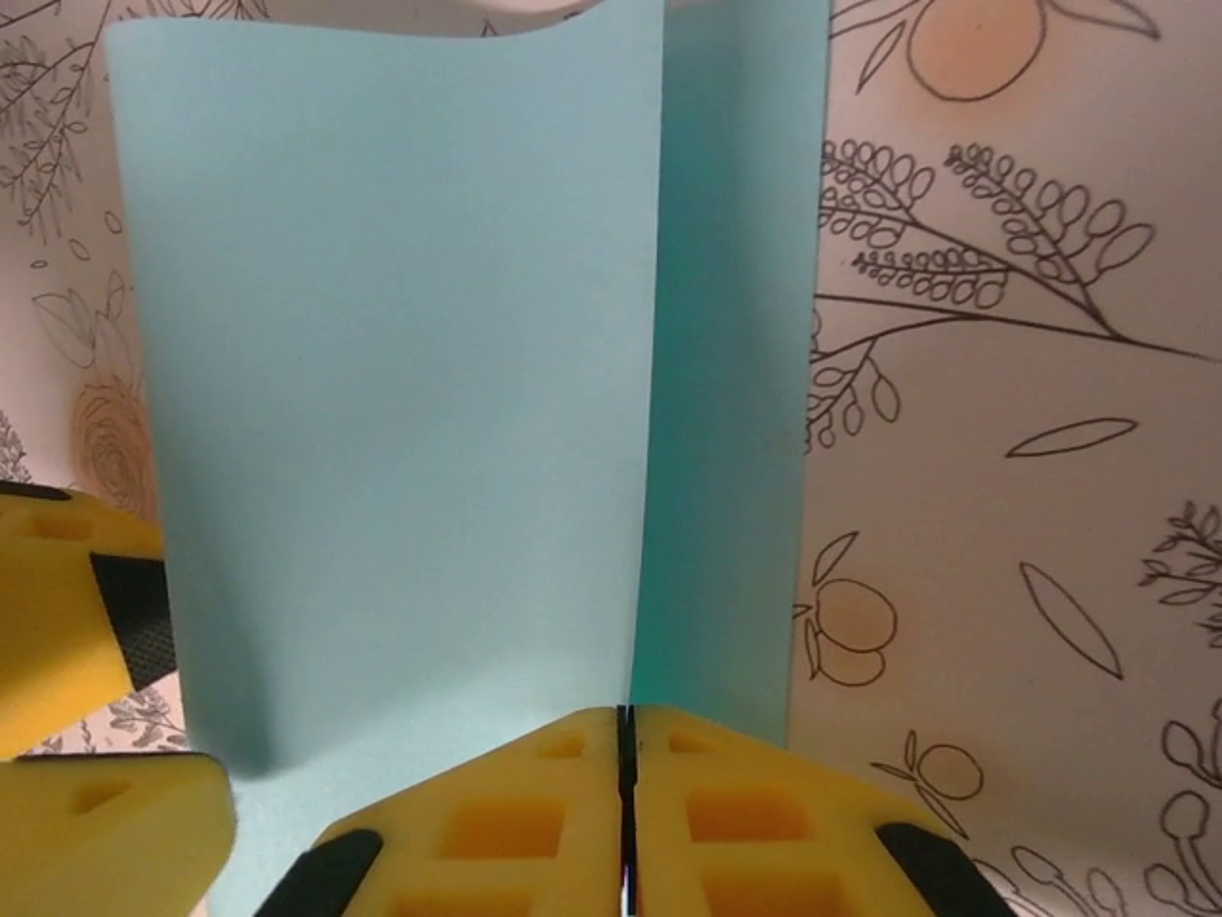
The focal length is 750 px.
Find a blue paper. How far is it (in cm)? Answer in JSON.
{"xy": [749, 58], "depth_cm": 8.0}
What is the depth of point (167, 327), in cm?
10.0
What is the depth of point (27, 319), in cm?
17.3
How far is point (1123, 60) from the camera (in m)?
0.064
